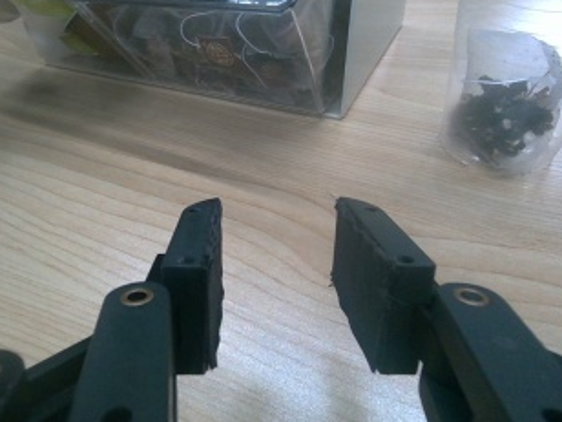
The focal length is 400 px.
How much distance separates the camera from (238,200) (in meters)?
0.189

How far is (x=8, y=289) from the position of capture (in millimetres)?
163

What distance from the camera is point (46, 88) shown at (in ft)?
0.936

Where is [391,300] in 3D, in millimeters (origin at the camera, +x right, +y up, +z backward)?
(20, -16, -74)

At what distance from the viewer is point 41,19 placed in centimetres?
23.8

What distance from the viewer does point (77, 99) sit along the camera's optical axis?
0.269 m

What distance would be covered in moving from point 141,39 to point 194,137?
60 millimetres

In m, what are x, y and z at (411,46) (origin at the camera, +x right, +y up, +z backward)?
(0.086, 0.109, -0.271)

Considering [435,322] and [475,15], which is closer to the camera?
[435,322]

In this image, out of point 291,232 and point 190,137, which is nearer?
point 291,232

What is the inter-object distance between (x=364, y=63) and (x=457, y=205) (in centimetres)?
10.3

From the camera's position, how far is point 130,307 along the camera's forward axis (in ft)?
0.210

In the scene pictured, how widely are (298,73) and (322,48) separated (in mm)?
17

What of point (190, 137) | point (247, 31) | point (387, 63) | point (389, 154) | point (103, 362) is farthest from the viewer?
point (387, 63)

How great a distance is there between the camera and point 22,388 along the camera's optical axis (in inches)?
2.06

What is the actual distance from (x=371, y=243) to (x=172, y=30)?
0.160 metres

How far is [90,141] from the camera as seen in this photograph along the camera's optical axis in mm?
232

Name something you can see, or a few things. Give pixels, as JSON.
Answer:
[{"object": "clear cup", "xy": [530, 79]}]
